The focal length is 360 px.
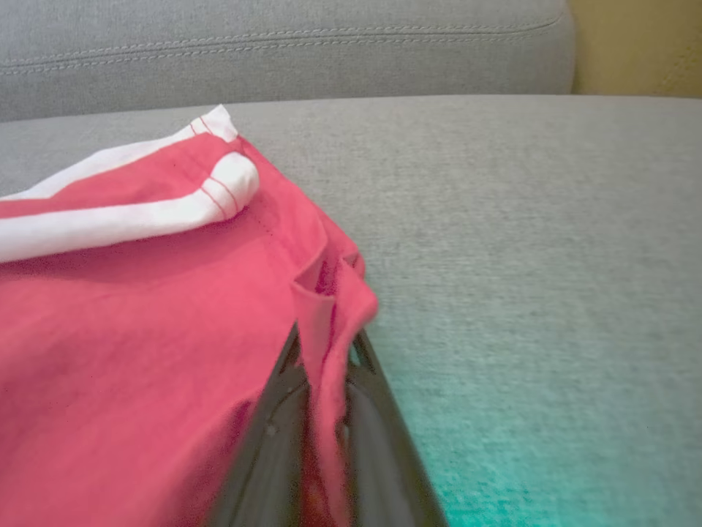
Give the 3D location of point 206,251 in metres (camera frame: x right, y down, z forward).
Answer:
(-0.048, -0.004, 0.118)

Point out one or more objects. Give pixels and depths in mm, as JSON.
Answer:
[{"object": "garment", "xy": [72, 329], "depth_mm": 90}]

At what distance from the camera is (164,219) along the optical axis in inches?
4.32

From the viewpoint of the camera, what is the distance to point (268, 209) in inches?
4.91

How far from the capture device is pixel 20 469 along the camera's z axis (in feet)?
0.236

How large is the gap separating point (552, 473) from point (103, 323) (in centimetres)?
12.3

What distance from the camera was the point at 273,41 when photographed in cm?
28.1

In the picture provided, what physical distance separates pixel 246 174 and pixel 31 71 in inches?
11.47

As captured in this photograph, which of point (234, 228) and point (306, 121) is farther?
point (306, 121)

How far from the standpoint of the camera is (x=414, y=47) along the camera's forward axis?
0.960ft

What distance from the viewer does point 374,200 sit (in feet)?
0.451

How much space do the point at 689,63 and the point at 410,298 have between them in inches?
13.40

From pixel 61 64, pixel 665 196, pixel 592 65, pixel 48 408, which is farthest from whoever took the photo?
pixel 592 65

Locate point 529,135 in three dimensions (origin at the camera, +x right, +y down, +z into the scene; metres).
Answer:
(0.076, -0.054, 0.164)

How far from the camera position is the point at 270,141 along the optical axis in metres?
0.159

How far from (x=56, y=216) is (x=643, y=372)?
175 mm

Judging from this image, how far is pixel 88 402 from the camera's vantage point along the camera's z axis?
0.273 feet

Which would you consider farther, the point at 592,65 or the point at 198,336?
the point at 592,65
